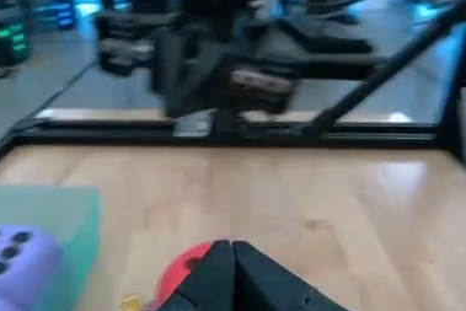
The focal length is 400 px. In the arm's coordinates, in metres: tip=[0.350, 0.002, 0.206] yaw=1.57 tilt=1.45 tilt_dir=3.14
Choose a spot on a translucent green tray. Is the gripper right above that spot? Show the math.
Translucent green tray: at (55, 209)
Going straight down, the gripper lands: below the picture
Gap right in the picture ~ -0.160 m
Gap up in the picture ~ 0.284 m
Picture right, in the arm's axes = (cos(yaw), sin(yaw)) = (cos(1.57), sin(1.57)) = (0.001, 1.000)
Picture up, in the arm's axes = (-sin(yaw), cos(yaw)) = (-1.000, 0.001)
Move = gap right * picture right + gap up * picture up = -0.160 * (0.001, 1.000) + 0.284 * (-1.000, 0.001) = (-0.284, -0.160) m
New position = tip + move = (0.350, 0.002) + (-0.284, -0.160) = (0.066, -0.158) m
Length of the move = sqrt((-0.284)**2 + (-0.160)**2) = 0.326 m
Lined up (within 0.02 m)? 0.326 >= 0.02, so no
